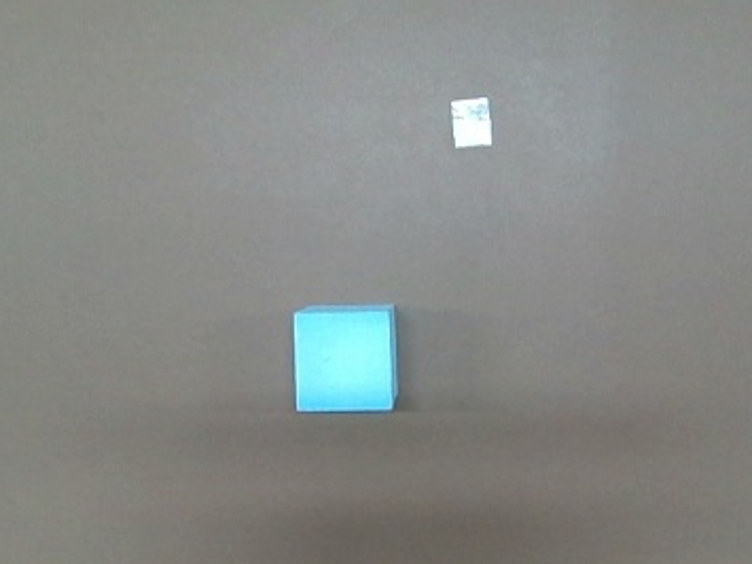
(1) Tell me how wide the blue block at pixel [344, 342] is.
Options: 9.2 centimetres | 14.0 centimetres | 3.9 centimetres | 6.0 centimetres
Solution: 6.0 centimetres
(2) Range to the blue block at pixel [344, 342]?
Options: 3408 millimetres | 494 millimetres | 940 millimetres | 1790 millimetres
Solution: 494 millimetres
